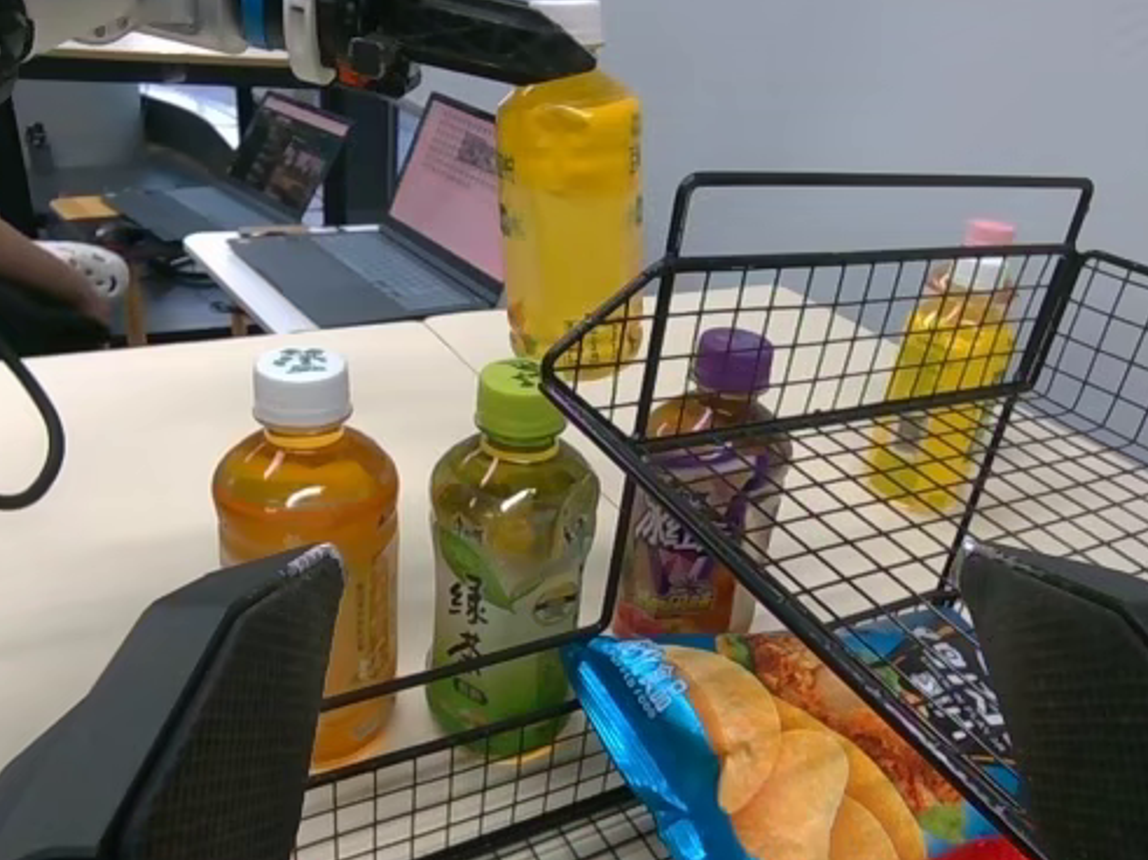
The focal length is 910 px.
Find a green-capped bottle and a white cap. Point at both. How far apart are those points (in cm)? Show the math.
Green-capped bottle: pixel (513, 489), depth ~ 30.1 cm
White cap: pixel (298, 379), depth ~ 27.6 cm
Difference in the image plane ~ 7.2 cm
Depth difference = 30.1 - 27.6 = 2.5 cm
Total distance = sqrt(difference in the image plane**2 + depth difference**2) = sqrt(7.2**2 + 2.5**2) = 7.6 cm
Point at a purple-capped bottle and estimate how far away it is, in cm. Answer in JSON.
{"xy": [679, 590], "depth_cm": 37.0}
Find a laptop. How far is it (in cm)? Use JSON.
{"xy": [433, 260], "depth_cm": 123.0}
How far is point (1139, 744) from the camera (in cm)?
7.2
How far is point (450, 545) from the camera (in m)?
0.311
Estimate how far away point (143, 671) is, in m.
0.068
